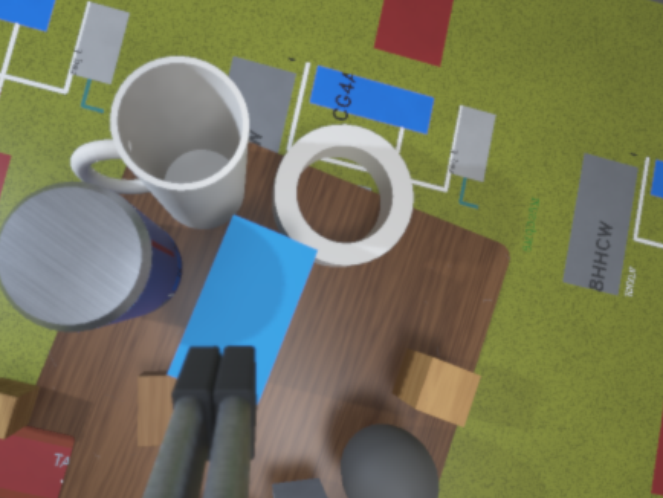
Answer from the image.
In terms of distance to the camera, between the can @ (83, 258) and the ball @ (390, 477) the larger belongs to the ball.
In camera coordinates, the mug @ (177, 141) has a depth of ten inches.
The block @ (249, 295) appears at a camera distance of eight inches.
